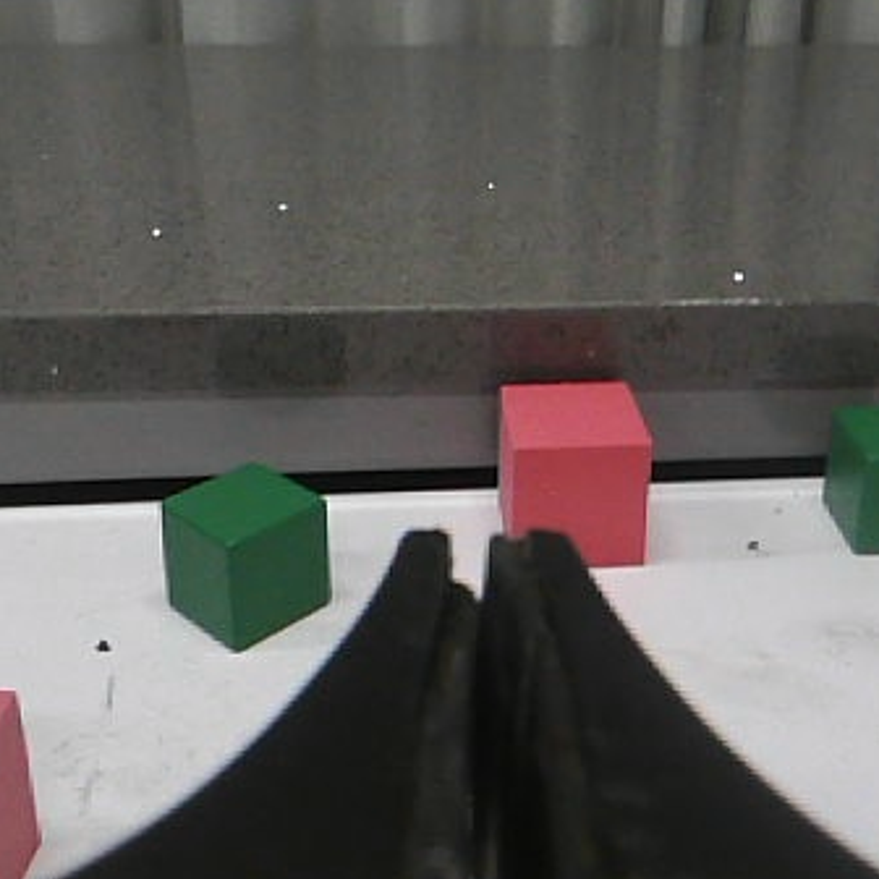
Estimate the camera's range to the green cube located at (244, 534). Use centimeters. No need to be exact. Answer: around 49 centimeters
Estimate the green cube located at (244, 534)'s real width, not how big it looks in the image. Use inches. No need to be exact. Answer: around 3 inches
